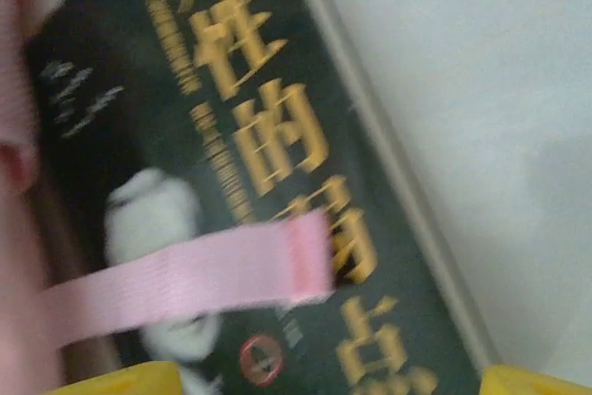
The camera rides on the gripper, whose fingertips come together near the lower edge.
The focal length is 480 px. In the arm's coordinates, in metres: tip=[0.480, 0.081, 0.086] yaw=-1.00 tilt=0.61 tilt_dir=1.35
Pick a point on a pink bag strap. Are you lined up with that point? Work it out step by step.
Pink bag strap: at (181, 283)
Going straight down, the gripper lands at: (402, 328)
Offset right in the picture ~ -0.082 m
Offset up in the picture ~ 0.005 m
Picture right, in the arm's axes = (cos(yaw), sin(yaw)) = (cos(-1.00), sin(-1.00)) = (0.540, -0.841)
Picture up, in the arm's axes = (-sin(yaw), cos(yaw)) = (0.841, 0.540)
Move = offset right * picture right + offset up * picture up = -0.082 * (0.540, -0.841) + 0.005 * (0.841, 0.540) = (-0.040, 0.072) m
Target = tip + move = (0.480, 0.081) + (-0.040, 0.072) = (0.440, 0.153) m
Length of the move = sqrt((-0.040)**2 + 0.072**2) = 0.082 m
Lined up (within 0.02 m)? 0.082 >= 0.02, so no
